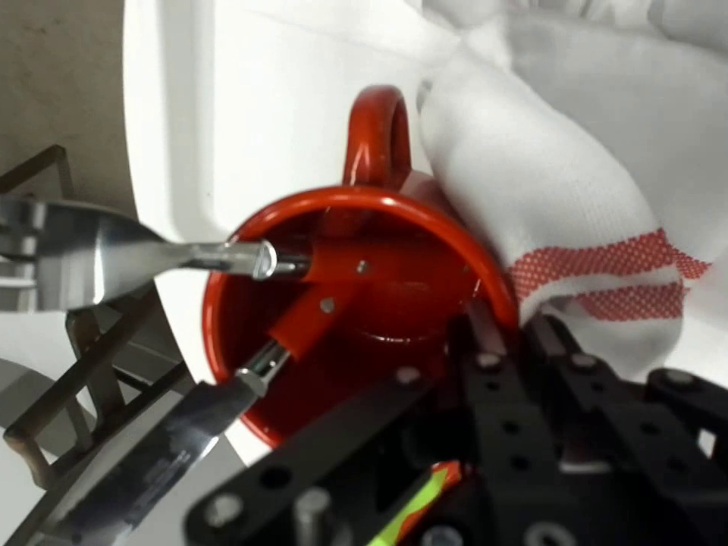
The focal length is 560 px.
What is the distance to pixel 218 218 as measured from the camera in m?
0.35

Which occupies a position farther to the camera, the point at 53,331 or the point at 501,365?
the point at 53,331

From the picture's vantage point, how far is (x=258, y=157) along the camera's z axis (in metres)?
0.32

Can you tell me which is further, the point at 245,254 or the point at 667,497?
the point at 245,254

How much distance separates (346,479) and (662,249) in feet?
0.36

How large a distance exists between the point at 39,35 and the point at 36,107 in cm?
20.2

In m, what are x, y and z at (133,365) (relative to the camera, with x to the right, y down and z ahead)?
(-0.666, 0.270, 1.657)

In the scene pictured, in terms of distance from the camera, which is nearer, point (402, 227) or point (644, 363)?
point (644, 363)

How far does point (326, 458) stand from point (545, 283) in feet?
0.27

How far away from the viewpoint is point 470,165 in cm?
16.3

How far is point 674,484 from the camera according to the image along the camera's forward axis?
82 mm

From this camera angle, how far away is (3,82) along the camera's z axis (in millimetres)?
1469

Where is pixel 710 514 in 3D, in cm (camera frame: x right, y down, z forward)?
(4.7, 3.3, 7.4)

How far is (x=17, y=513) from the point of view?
47.09 inches

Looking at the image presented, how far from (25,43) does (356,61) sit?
1446 mm

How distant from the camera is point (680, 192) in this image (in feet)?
0.66

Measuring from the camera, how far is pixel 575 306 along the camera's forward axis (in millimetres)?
153

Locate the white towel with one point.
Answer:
(586, 167)
